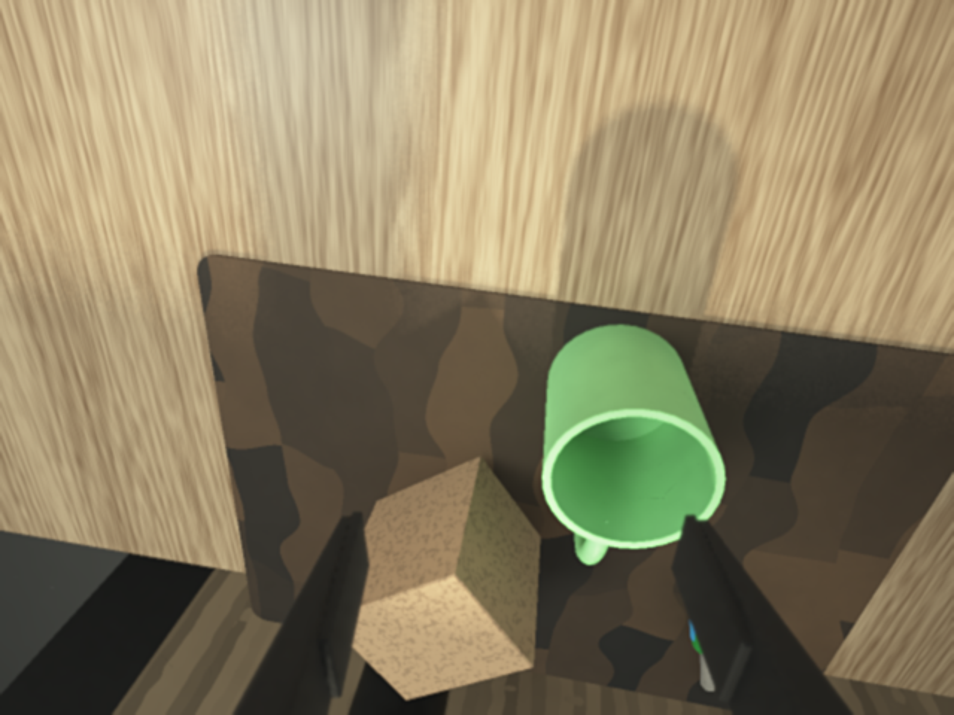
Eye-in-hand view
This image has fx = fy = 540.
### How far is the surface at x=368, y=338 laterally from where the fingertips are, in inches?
2.7 inches to the left

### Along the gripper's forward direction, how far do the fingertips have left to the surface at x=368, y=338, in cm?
Approximately 16.7 centimetres

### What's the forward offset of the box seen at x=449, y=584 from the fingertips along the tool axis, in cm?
Approximately 7.2 centimetres

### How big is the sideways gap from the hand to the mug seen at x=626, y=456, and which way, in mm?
65 millimetres to the right

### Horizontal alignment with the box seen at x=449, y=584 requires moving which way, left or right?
Left

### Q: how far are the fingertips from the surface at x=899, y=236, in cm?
Approximately 22.0 centimetres

